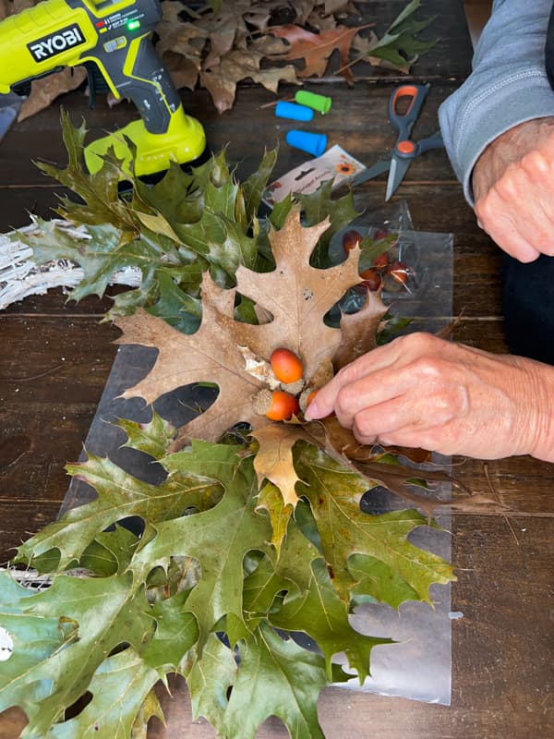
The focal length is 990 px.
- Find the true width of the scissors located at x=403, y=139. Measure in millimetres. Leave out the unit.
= 61
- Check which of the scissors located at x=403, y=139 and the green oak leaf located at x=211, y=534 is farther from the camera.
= scissors
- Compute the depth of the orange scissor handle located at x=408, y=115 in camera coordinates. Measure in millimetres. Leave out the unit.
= 1057
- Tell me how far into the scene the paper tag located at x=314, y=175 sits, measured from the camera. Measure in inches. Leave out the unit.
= 40.4
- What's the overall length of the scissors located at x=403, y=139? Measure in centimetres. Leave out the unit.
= 12.6
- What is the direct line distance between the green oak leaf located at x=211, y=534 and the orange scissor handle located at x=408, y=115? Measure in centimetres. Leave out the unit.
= 53.8
